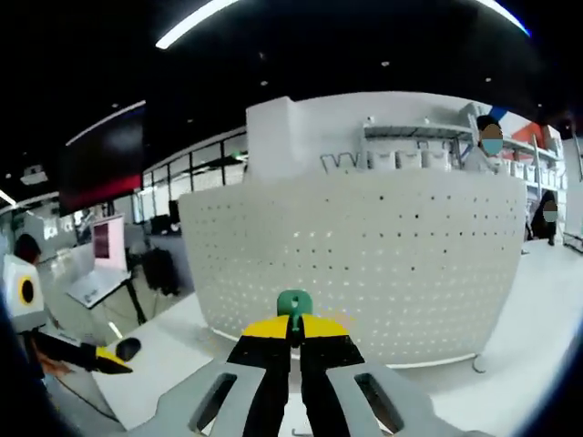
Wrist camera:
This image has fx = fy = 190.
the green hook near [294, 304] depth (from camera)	12.3 centimeters
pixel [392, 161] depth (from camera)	179.7 centimeters
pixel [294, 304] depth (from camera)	12.3 centimeters
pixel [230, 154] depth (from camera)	368.9 centimeters
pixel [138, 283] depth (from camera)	226.6 centimeters
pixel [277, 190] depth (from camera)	29.8 centimeters
